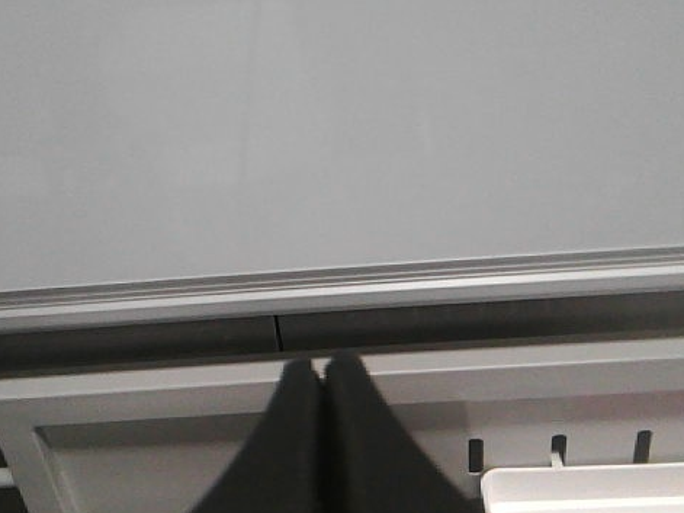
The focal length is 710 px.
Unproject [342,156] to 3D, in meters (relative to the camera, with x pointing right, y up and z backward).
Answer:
(0.000, 0.039, -0.273)

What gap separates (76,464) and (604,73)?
1.006 feet

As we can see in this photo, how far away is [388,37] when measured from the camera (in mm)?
249

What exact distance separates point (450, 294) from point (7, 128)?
18.8 cm

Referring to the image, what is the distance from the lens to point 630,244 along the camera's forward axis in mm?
293

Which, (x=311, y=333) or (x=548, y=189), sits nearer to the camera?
(x=548, y=189)

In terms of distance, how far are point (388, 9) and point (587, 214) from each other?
0.375 feet

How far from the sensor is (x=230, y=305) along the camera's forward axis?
0.992 feet

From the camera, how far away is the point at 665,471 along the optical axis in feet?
1.210

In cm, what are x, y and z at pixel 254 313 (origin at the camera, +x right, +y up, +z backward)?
(-3.7, -2.4, -30.4)

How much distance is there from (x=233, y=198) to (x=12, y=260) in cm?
10.0

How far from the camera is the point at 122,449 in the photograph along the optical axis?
0.363 metres

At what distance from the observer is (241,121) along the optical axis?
265 millimetres

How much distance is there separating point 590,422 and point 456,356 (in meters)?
0.082

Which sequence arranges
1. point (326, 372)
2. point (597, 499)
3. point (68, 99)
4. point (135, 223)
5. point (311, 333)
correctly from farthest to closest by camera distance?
point (597, 499), point (311, 333), point (135, 223), point (68, 99), point (326, 372)

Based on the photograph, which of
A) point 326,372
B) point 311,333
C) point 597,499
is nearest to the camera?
point 326,372

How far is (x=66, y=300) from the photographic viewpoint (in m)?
0.308

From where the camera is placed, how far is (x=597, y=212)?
285 mm

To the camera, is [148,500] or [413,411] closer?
[413,411]

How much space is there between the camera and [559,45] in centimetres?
25.1

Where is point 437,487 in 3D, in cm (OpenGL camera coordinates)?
(1.0, -2.5, -7.8)

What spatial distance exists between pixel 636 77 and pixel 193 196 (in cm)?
17.2

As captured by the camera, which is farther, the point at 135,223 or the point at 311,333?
the point at 311,333
